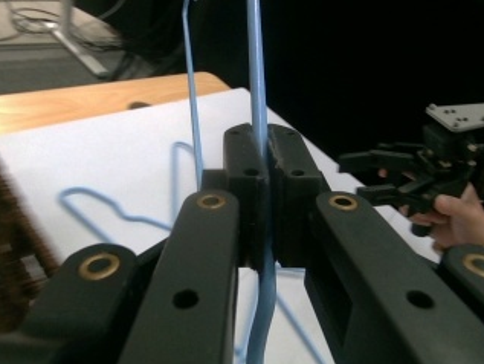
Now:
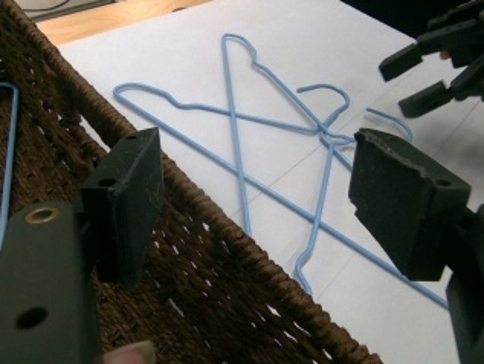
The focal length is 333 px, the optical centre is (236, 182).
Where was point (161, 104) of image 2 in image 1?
[107, 213]
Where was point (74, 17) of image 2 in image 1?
[28, 97]
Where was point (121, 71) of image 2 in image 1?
[71, 171]
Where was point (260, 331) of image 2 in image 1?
out of view
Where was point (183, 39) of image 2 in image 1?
[137, 141]
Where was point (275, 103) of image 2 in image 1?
hidden
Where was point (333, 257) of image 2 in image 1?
out of view
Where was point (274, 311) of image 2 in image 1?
out of view
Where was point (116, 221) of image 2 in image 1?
on the gripper
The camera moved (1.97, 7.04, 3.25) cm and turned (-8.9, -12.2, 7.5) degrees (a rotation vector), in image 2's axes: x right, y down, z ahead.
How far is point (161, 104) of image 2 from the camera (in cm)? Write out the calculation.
In image 1: (107, 213)
Lens distortion: small
Corrected for the turn = (107, 213) rotated by (8.9, 12.2, -7.5) degrees = (185, 172)
Shift in y = 172 - 104 = 68 px
Pixels from centre = 172 - 182 = -10 px
Depth = (focal length · move down - pixels from centre · move ahead) / shift = (333 · 7.04 - (-10) · 3.25) / 68 = (2344.32 - (-32.5)) / 68 = 2376.82 / 68 = 35.0 cm
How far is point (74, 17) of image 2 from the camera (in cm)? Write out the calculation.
In image 1: (28, 97)
Lens distortion: small
Corrected for the turn = (28, 97) rotated by (8.9, 12.2, -7.5) degrees = (98, 74)
Shift in y = 74 - 17 = 57 px
Pixels from centre = 74 - 182 = -108 px
Depth = (focal length · move down - pixels from centre · move ahead) / shift = (333 · 7.04 - (-108) · 3.25) / 57 = (2344.32 - (-351)) / 57 = 2695.32 / 57 = 47.3 cm
